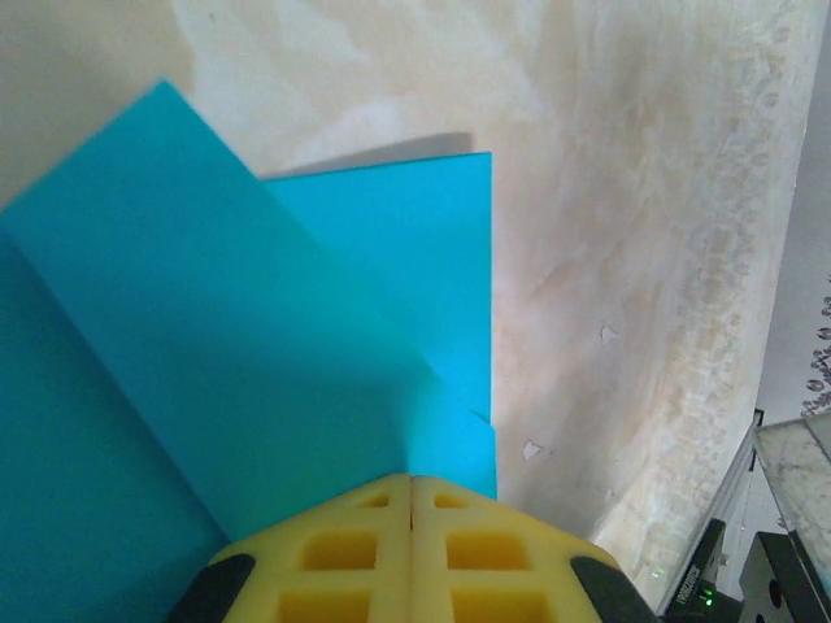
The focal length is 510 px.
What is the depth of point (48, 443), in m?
0.051
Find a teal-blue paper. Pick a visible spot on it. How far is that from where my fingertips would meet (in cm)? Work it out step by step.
Where the fingertips would meet: at (411, 502), depth ≈ 9.4 cm
Teal-blue paper: at (264, 369), depth ≈ 6.5 cm
Forward = object depth - fingertip depth = 6.5 - 9.4 = -2.9 cm
Right of the fingertips ≈ -1.9 cm
Down from the fingertips ≈ -2.7 cm
Straight-line distance = √(forward² + right² + down²) = √((-2.9)² + (-1.9)² + (-2.7)²) = 4.4 cm
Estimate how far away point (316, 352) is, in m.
0.070
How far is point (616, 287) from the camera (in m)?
0.166
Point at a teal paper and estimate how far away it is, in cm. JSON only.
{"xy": [408, 223], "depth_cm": 7.8}
